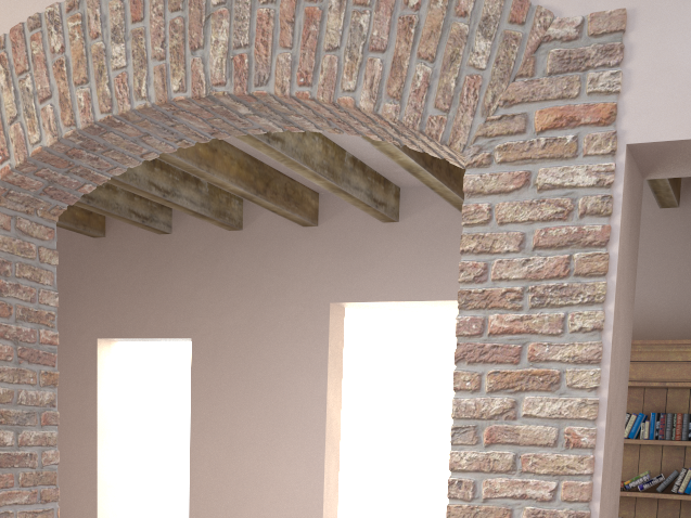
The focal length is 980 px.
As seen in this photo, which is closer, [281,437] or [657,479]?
[657,479]

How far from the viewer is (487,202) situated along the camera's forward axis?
2994mm

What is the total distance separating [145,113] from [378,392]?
602 cm

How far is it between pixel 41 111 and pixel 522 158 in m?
1.70

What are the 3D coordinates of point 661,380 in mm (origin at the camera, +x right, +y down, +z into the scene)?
(1661, 617, 5231)

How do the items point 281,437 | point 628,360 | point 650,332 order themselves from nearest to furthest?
point 628,360 → point 650,332 → point 281,437

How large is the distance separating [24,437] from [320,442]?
8.95 ft

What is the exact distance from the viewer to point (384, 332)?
9.35 m

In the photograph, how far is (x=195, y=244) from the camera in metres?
6.83

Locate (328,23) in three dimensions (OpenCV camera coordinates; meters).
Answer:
(-0.05, -0.66, 3.28)

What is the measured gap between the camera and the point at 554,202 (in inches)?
114

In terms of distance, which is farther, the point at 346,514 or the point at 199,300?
the point at 346,514

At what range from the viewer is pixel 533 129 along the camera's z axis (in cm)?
298

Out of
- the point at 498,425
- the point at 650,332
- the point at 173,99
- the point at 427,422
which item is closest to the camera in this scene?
the point at 498,425

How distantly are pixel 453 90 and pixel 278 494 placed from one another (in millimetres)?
3824

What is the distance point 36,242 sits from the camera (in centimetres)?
398

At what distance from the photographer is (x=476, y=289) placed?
2.95 metres

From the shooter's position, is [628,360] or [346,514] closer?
[628,360]

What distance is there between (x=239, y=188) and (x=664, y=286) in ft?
7.73

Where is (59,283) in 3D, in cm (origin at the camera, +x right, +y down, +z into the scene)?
(-202, 17, 724)

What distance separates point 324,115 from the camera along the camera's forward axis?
343cm

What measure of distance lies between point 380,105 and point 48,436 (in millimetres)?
1840

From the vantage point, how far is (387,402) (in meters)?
9.21
